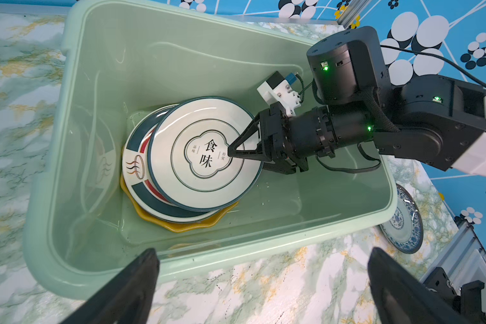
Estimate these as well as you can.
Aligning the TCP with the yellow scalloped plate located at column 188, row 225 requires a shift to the left.
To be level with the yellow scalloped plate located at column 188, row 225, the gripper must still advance 7.0 inches.
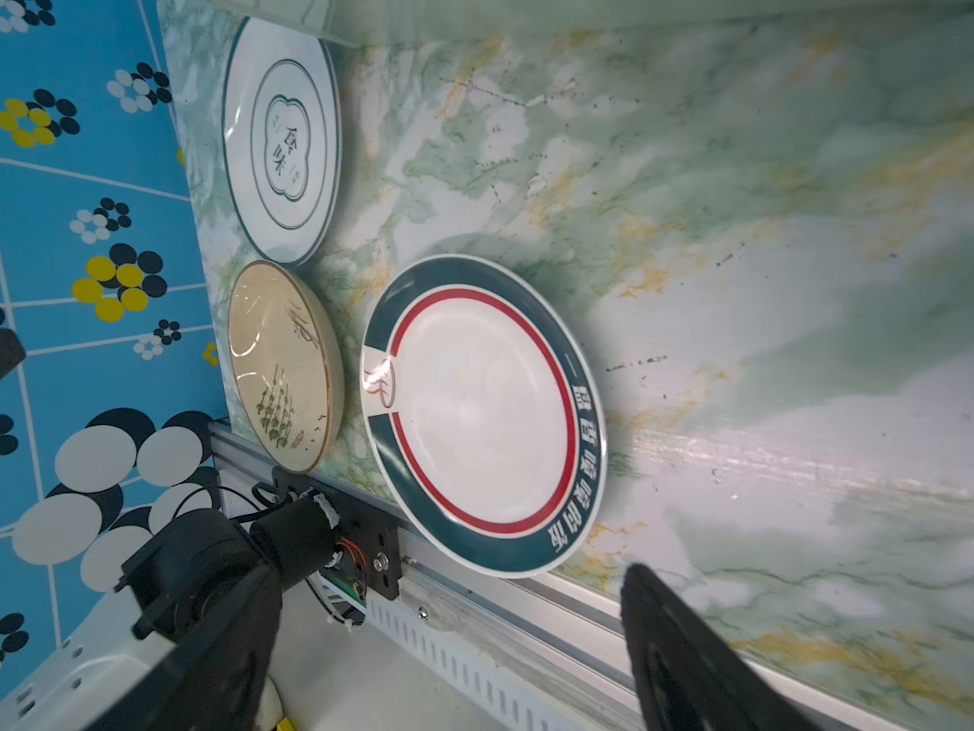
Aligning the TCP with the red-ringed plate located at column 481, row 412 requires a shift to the right.
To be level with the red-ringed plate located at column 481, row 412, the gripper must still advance 5.8 inches.
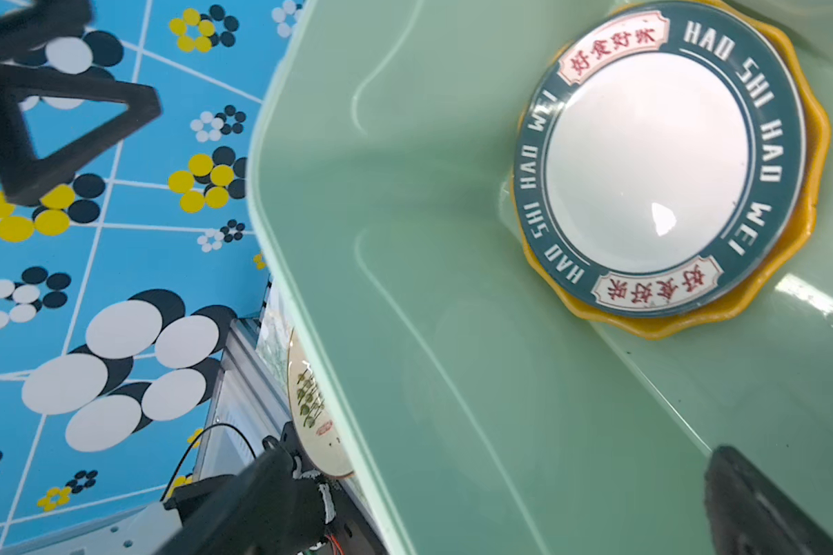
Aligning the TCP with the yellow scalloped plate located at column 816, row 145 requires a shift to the right.
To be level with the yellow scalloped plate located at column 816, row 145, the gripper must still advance 6.0 inches.
